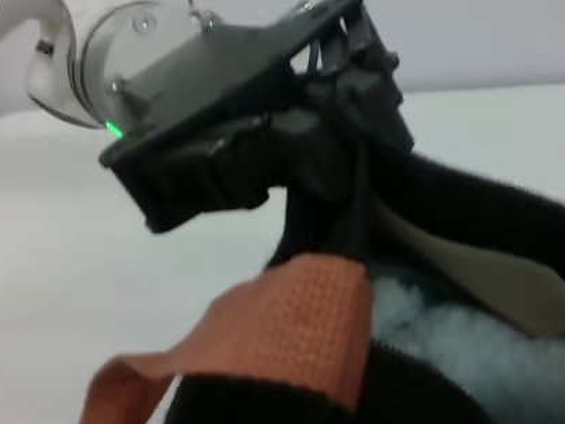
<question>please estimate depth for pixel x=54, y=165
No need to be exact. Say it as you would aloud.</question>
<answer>Seventy-six centimetres.</answer>
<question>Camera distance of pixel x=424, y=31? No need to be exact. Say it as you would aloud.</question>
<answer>Eighty-five centimetres.</answer>
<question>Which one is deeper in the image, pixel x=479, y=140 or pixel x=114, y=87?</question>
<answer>Pixel x=479, y=140.</answer>
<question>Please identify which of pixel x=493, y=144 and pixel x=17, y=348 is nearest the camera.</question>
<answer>Pixel x=17, y=348.</answer>
